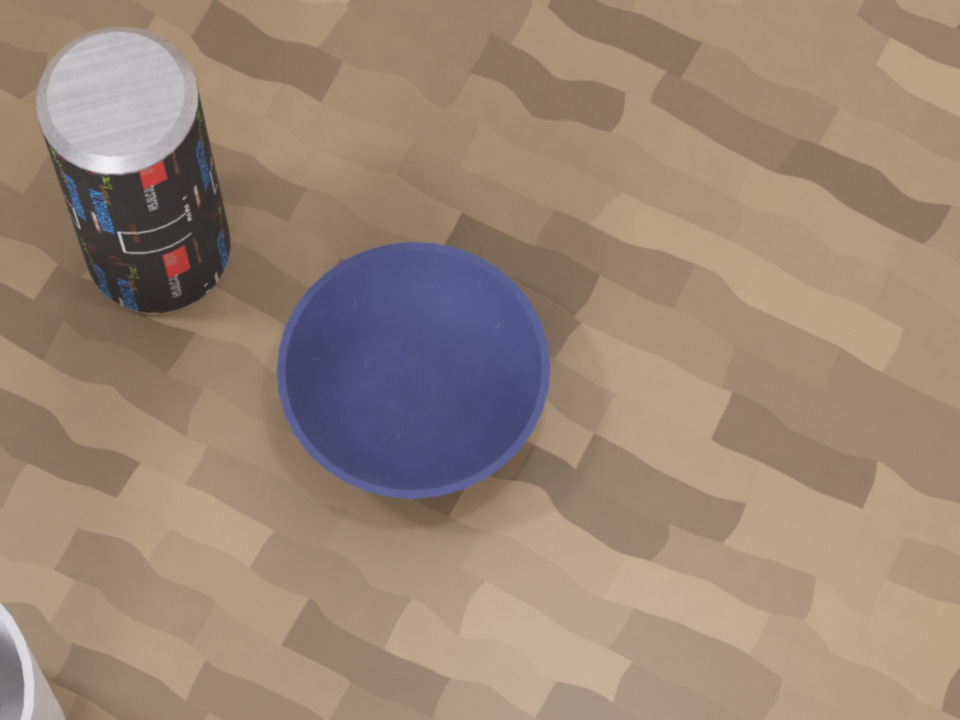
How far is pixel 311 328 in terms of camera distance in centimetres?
116.8

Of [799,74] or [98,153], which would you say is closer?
[98,153]

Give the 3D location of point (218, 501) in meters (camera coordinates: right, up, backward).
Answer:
(-0.093, -0.050, -1.168)

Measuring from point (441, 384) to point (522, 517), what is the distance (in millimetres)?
57

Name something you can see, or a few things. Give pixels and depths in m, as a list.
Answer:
- can (135, 167): 1.071 m

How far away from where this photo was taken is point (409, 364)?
1.181 m

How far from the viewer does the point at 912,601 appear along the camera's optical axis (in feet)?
3.778

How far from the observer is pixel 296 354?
1.162 m

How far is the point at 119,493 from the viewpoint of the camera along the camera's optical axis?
3.837ft

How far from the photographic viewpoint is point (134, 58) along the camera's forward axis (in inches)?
42.54

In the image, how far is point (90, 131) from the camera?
107.2 centimetres

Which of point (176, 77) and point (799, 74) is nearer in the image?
point (176, 77)

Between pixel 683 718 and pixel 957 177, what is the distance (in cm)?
22.8

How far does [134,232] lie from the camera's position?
1117 mm

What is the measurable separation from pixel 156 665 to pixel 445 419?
0.440ft

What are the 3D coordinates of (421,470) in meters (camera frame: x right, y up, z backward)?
(-0.021, -0.039, -1.163)

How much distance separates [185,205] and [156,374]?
0.302 ft

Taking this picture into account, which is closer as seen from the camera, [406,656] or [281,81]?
[406,656]
